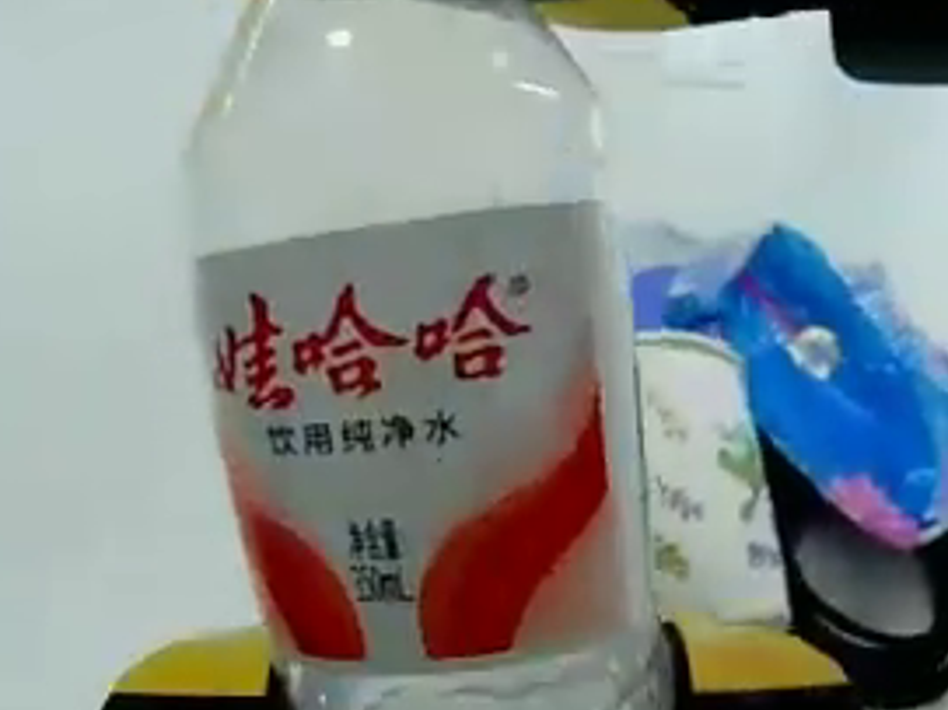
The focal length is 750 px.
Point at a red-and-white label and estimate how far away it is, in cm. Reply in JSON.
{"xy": [407, 379], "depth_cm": 7.6}
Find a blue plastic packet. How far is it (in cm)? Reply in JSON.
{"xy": [851, 386], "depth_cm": 24.4}
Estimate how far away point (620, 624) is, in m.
0.084
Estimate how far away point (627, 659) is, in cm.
8.3
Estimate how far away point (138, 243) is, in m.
0.325
